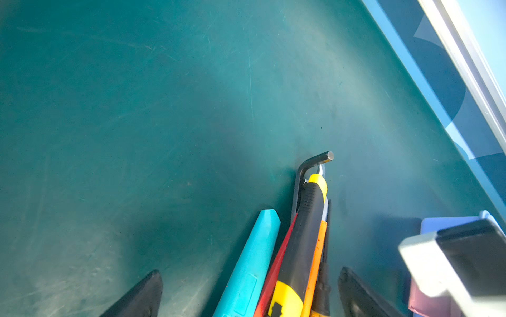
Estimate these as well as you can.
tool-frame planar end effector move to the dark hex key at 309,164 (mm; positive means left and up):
[-63, +11]
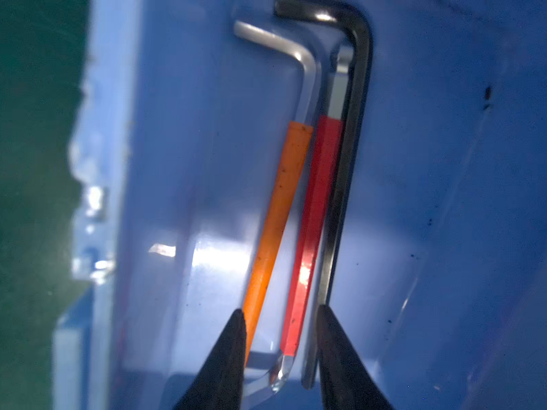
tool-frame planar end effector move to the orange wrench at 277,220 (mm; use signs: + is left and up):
[-3, +25]
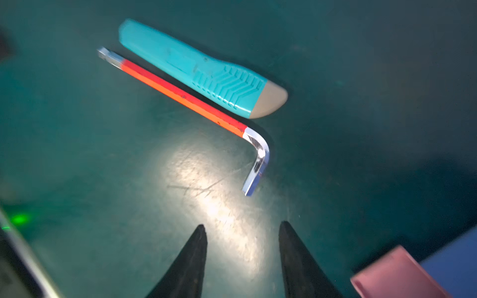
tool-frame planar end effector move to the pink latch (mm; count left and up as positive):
[-126, -58]
